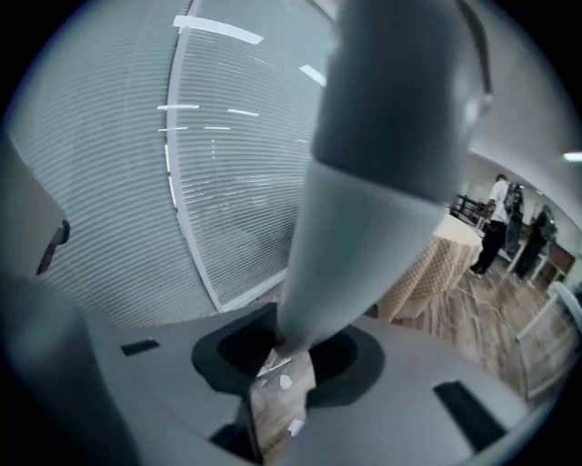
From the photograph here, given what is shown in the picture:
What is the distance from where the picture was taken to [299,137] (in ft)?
2.49

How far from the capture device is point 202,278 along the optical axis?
62.1 centimetres

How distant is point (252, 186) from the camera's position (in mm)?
679

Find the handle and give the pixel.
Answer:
(372, 182)

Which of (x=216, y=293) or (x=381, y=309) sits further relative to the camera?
(x=216, y=293)

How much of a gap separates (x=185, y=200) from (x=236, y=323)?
58.6 cm

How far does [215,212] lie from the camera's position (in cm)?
58.3

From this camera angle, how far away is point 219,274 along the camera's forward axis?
72.1 centimetres

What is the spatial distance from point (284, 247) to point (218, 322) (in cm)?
102.9

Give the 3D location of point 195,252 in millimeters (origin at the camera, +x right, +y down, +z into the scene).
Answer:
(-438, 77, 554)

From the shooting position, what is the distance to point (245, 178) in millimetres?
634

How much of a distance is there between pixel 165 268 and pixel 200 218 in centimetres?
27.9

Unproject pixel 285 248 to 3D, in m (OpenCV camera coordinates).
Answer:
(-0.047, 0.100, 1.117)

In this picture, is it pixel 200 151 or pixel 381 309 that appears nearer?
pixel 200 151

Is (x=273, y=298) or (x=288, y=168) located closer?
(x=288, y=168)

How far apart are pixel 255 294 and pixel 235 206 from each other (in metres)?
0.69

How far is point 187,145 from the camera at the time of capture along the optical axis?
1.268 ft

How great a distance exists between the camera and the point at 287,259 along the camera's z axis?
1205 millimetres
